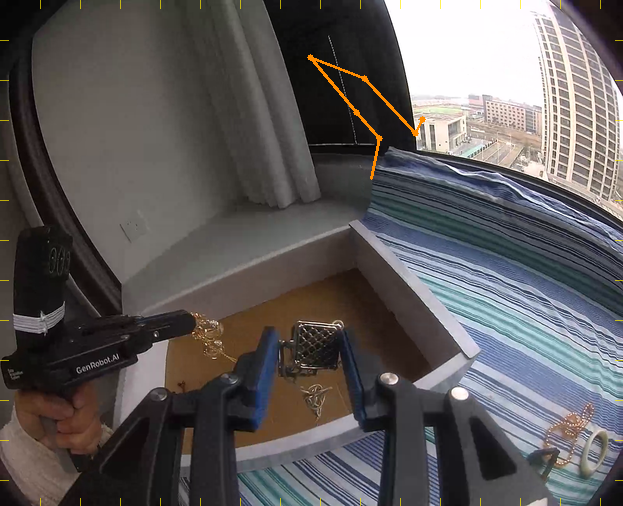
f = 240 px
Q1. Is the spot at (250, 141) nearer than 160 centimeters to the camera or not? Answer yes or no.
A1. yes

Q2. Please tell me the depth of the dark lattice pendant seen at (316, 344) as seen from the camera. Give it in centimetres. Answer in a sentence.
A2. Seen from the camera, the dark lattice pendant seen at (316, 344) lies at a depth of 12.1 centimeters.

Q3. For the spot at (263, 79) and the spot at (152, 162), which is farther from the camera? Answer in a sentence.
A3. Comparing the spot at (263, 79) with the spot at (152, 162), the object at greater depth is the spot at (152, 162).

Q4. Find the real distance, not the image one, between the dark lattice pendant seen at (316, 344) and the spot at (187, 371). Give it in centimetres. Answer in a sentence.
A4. As the crow flies, the dark lattice pendant seen at (316, 344) to the spot at (187, 371) is 38.2 centimeters.

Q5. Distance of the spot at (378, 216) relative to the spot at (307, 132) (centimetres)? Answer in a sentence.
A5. The estimated distance from the spot at (378, 216) to the spot at (307, 132) is 51.4 centimeters.

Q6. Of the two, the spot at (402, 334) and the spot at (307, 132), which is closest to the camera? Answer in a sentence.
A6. Of the spot at (402, 334) and the spot at (307, 132), the shallower in depth is the spot at (402, 334).

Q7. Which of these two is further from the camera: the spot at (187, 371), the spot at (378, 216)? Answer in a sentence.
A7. Looking at the spot at (187, 371) and the spot at (378, 216), the one further back is the spot at (378, 216).

